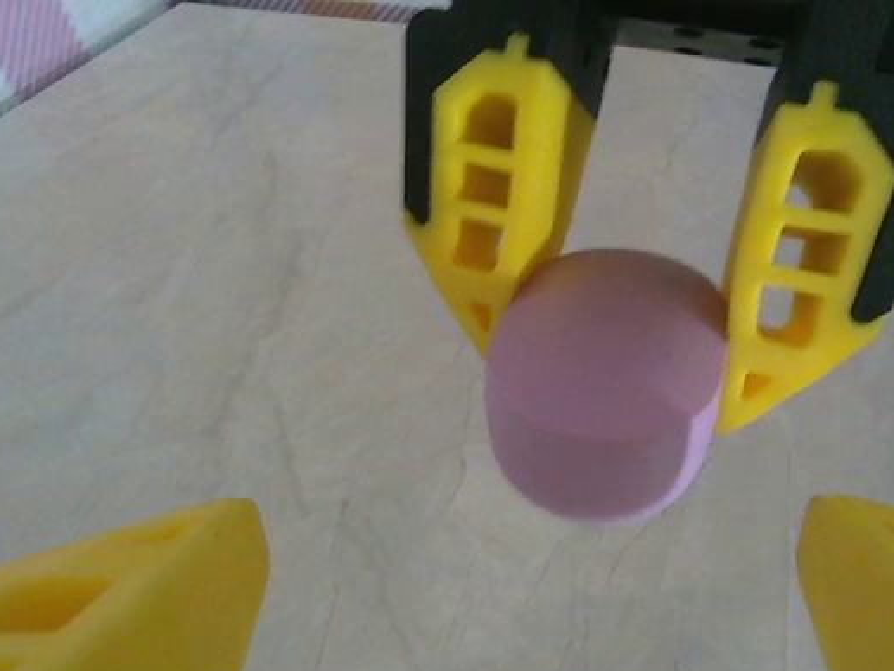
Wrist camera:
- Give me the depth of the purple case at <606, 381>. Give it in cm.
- ~10.8 cm.
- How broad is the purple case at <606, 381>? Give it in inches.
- ~1.5 in.
